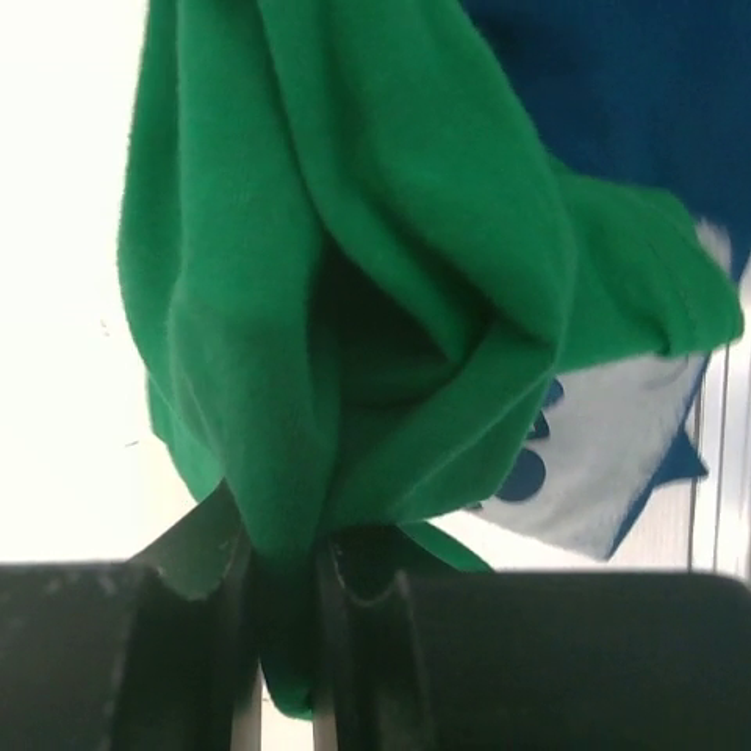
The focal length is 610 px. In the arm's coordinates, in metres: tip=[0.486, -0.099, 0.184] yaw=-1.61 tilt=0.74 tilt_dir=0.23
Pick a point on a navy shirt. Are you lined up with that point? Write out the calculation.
Navy shirt: pixel (618, 110)
Where the gripper would land if it went straight down: (371, 353)
Offset right in the image ~ 0.104 m
Offset up in the image ~ 0.109 m
Image right, in the arm's axes = (cos(yaw), sin(yaw)) = (cos(-1.61), sin(-1.61)) = (-0.039, -0.999)
Image up, in the arm's axes = (-sin(yaw), cos(yaw)) = (0.999, -0.039)
Move = offset right * image right + offset up * image up = 0.104 * (-0.039, -0.999) + 0.109 * (0.999, -0.039) = (0.105, -0.108) m
New position = tip + move = (0.486, -0.099) + (0.105, -0.108) = (0.591, -0.207) m
Distance to move = sqrt(0.105**2 + (-0.108)**2) = 0.151 m
Lined up (within 0.02 m)? 0.151 >= 0.02, so no
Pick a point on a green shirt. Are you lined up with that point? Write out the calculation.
Green shirt: pixel (335, 282)
Where the gripper would land if it went straight down: (371, 353)
Offset right in the image ~ 0.017 m, ignoring height (the point only appears left of the landing spot because of the viewpoint)
Offset up in the image ~ 0.043 m
Image right, in the arm's axes = (cos(yaw), sin(yaw)) = (cos(-1.61), sin(-1.61)) = (-0.039, -0.999)
Image up, in the arm's axes = (-sin(yaw), cos(yaw)) = (0.999, -0.039)
Move = offset right * image right + offset up * image up = 0.017 * (-0.039, -0.999) + 0.043 * (0.999, -0.039) = (0.042, -0.019) m
New position = tip + move = (0.486, -0.099) + (0.042, -0.019) = (0.528, -0.118) m
Distance to move = sqrt(0.042**2 + (-0.019)**2) = 0.046 m
Lined up (within 0.02 m)? 0.046 >= 0.02, so no
